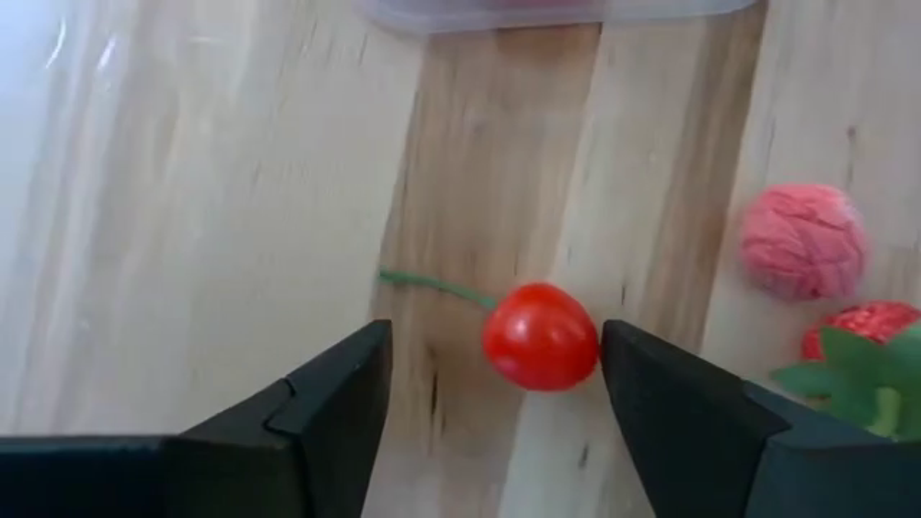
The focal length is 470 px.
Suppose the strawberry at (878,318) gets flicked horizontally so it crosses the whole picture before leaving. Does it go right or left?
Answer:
left
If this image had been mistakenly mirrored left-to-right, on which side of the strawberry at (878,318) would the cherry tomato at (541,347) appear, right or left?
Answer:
right
